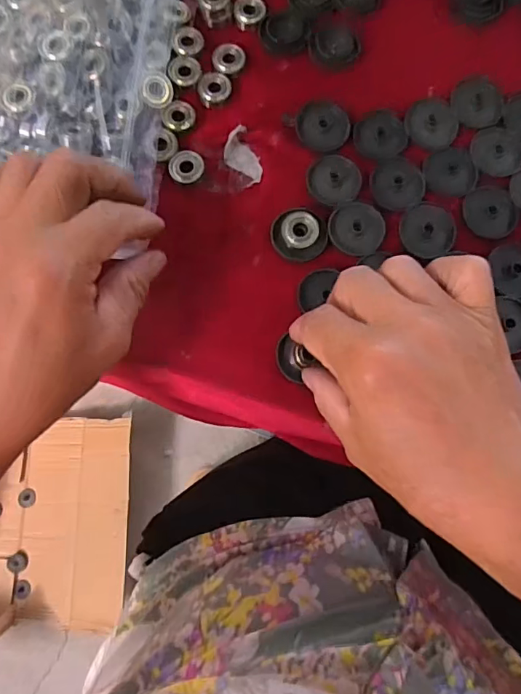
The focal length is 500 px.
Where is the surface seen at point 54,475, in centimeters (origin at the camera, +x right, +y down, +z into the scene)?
(-37.3, 23.2, 90.7)

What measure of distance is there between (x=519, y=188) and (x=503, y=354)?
0.479ft

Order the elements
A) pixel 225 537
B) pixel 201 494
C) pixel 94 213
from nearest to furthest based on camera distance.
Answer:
1. pixel 94 213
2. pixel 225 537
3. pixel 201 494

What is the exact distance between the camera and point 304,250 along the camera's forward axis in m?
0.295

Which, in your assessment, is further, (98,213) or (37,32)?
(37,32)

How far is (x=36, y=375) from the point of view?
21.5cm

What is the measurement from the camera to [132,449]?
0.909 metres

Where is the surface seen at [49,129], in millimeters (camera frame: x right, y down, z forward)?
(-121, -124, 286)

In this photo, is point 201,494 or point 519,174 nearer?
point 519,174

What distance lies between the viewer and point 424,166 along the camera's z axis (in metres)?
0.309

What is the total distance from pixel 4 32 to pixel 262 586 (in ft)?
1.257

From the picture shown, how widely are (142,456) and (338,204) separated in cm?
73.1

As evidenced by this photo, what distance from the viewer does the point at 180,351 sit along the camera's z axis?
289 mm

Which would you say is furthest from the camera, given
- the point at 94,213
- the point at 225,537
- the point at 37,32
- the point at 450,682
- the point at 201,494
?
the point at 201,494

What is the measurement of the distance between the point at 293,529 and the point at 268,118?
0.294 meters

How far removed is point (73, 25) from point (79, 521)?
2.592 feet

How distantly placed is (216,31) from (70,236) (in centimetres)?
20.6

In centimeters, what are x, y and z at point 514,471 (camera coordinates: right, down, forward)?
(9.6, 4.7, 18.9)

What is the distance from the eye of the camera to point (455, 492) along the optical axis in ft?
0.618

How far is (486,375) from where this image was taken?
8.10 inches

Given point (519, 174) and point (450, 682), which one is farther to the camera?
point (519, 174)

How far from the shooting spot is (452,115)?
0.316 metres

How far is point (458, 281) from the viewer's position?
0.225m
